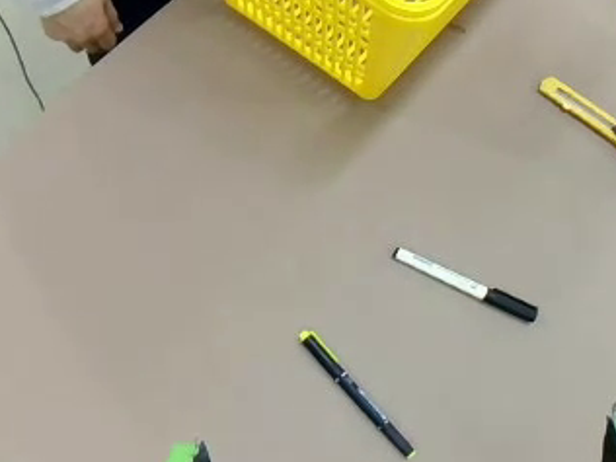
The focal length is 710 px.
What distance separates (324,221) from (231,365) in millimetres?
149

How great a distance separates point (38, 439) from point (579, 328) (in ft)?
1.554

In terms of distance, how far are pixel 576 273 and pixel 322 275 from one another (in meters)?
0.233

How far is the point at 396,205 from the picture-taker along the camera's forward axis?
24.53 inches

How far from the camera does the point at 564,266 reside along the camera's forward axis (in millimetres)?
616

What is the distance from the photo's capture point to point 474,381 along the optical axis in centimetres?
57.2

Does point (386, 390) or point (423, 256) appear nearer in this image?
point (386, 390)

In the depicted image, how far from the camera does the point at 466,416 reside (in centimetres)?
56.0

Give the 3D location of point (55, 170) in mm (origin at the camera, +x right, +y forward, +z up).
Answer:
(-228, 610, 54)

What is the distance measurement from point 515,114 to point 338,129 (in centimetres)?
18.0

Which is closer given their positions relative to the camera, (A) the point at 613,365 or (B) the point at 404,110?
(A) the point at 613,365

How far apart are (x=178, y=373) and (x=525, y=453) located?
11.59 inches

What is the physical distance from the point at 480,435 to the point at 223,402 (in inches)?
8.36

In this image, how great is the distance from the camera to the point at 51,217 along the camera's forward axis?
1.952 feet

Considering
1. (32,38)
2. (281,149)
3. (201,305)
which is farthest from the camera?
(32,38)

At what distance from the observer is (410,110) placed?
0.660 meters

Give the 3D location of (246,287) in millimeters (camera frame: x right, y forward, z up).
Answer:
(-51, 586, -47)

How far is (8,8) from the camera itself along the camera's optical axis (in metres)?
1.747

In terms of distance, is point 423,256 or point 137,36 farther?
point 137,36

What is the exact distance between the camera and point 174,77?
0.653m

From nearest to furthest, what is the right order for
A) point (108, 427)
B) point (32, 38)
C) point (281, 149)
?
point (108, 427), point (281, 149), point (32, 38)

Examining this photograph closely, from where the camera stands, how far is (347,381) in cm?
55.6

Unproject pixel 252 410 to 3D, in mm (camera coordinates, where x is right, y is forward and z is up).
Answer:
(-45, 550, -142)
